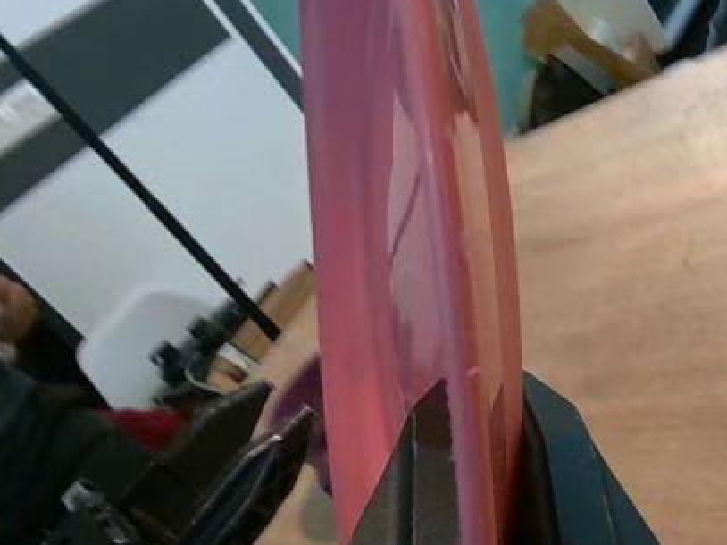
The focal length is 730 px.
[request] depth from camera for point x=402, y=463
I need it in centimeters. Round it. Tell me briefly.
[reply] The camera sees point x=402, y=463 at a depth of 8 cm.
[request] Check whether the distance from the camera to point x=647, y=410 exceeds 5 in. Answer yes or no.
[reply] yes
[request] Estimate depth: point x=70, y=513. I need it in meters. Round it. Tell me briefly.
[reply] The camera sees point x=70, y=513 at a depth of 0.25 m.
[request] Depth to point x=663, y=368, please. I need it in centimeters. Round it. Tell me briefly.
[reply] The range from the camera to point x=663, y=368 is 31 cm.
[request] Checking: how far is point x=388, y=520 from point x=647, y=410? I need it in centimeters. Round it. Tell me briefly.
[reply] Point x=388, y=520 and point x=647, y=410 sit about 26 cm from each other.
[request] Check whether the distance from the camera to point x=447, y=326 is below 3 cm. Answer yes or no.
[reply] no
